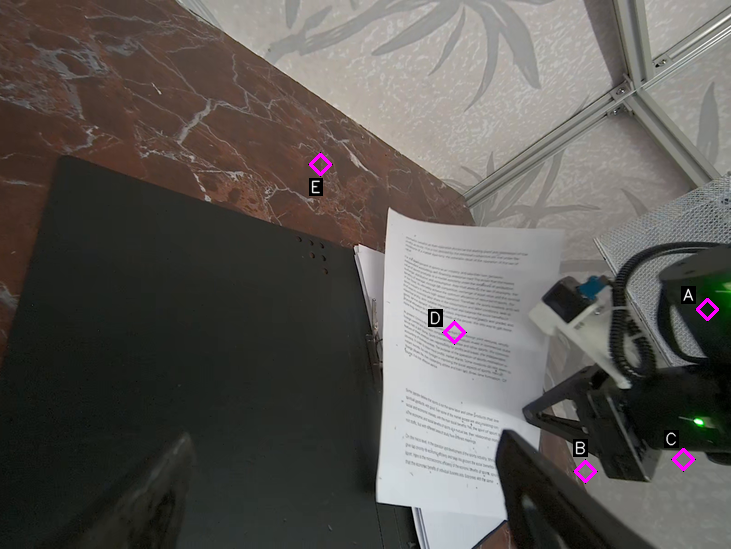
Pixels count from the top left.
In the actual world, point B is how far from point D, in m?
0.502 m

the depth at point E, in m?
0.411 m

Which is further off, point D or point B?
point B

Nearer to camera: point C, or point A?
point A

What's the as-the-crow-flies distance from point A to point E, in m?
0.379 m

